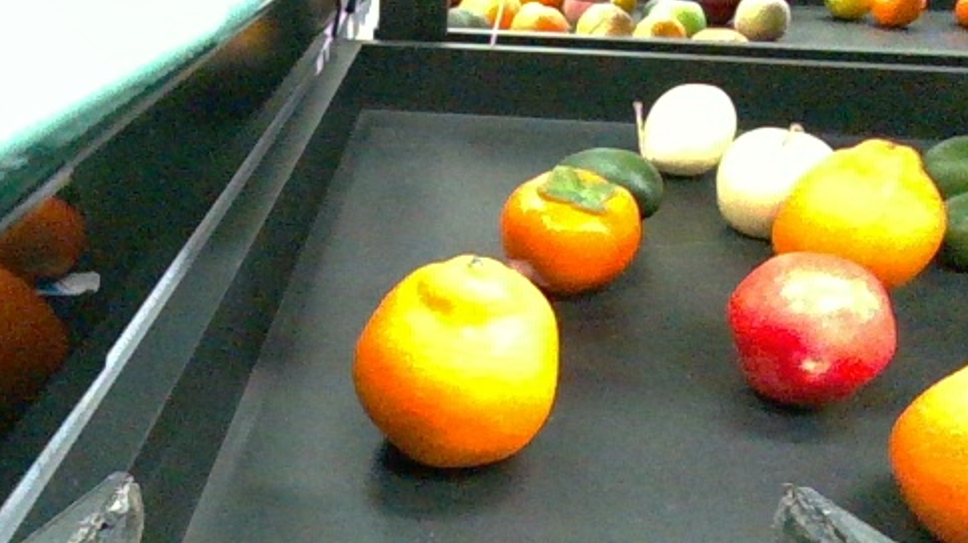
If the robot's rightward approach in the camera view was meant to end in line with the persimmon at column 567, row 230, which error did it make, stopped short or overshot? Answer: stopped short
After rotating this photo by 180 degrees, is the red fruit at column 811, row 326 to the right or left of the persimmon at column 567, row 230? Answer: left
